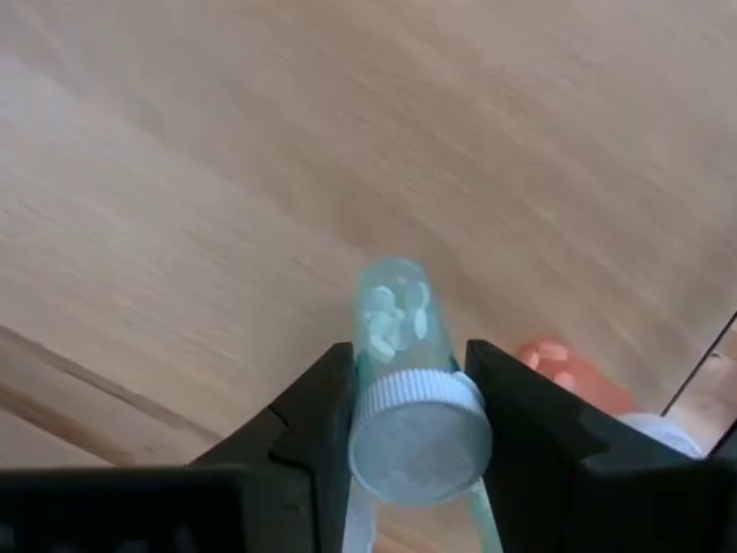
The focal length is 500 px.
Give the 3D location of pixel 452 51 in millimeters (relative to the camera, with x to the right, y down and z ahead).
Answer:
(23, -63, 138)

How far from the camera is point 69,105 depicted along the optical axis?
14.0 centimetres

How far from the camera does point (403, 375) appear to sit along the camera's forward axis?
8.5 cm

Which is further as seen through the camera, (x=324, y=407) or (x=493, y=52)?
(x=493, y=52)

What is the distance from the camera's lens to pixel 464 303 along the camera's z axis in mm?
152

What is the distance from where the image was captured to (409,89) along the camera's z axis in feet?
0.460

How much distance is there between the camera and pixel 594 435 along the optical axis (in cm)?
6.5

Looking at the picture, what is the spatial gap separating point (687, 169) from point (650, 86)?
27 mm

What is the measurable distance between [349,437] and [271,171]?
0.086 metres

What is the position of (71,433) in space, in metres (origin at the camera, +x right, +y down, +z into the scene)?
(-0.192, 0.102, 0.318)

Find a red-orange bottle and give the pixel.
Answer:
(553, 366)

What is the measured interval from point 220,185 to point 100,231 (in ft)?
0.128

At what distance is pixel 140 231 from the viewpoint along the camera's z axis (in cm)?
14.7

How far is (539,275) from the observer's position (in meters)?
0.151

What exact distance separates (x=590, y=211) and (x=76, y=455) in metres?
0.338

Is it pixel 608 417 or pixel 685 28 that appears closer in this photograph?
pixel 608 417

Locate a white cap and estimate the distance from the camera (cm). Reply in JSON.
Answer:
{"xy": [421, 443], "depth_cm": 8.3}

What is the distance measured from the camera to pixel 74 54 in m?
0.137
